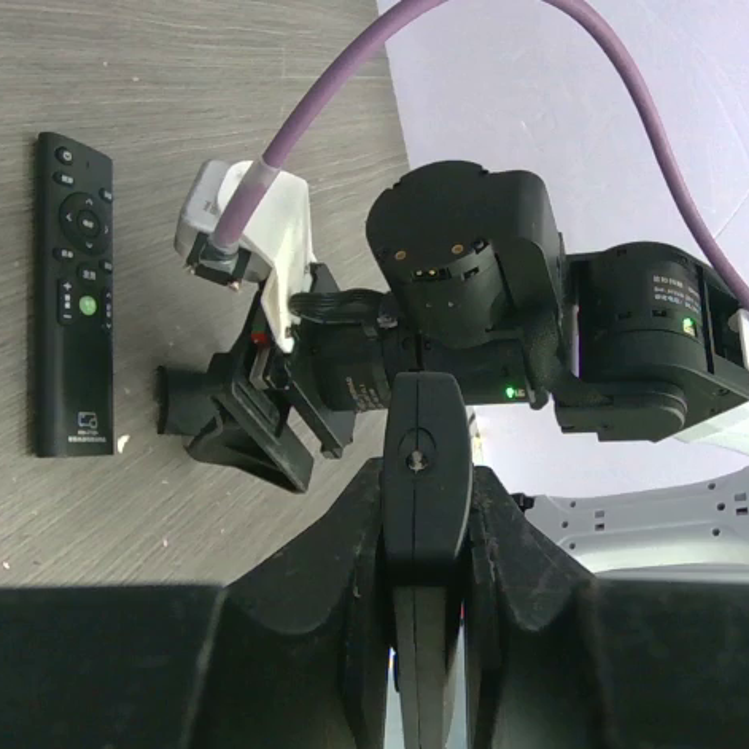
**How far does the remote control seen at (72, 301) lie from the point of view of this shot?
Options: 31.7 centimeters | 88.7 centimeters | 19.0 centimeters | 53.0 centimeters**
31.7 centimeters

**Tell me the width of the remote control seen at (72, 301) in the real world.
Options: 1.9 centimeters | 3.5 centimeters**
3.5 centimeters

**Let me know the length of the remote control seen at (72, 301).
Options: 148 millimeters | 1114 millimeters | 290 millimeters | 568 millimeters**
148 millimeters

